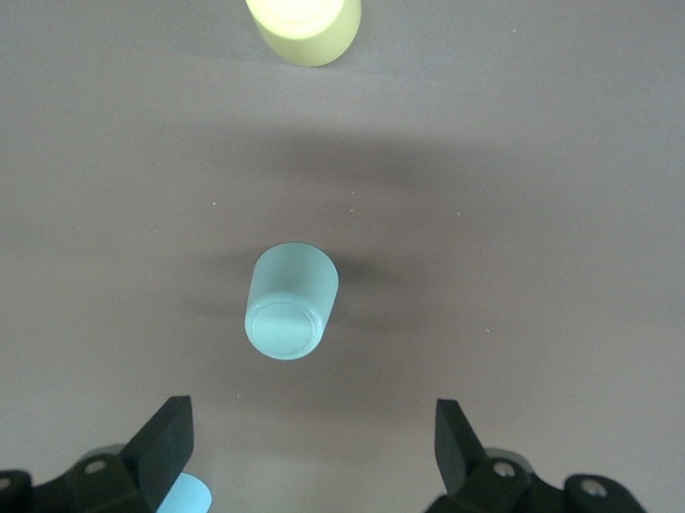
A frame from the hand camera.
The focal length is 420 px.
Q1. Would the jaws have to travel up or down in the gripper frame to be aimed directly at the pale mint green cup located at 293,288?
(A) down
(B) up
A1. B

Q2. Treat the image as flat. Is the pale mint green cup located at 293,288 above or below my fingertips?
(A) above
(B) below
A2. A

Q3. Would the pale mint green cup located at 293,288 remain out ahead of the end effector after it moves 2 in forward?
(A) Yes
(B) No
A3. A

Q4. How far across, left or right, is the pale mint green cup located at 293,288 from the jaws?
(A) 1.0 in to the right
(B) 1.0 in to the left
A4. B

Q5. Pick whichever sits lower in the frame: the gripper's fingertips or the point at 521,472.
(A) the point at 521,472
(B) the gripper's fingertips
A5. A

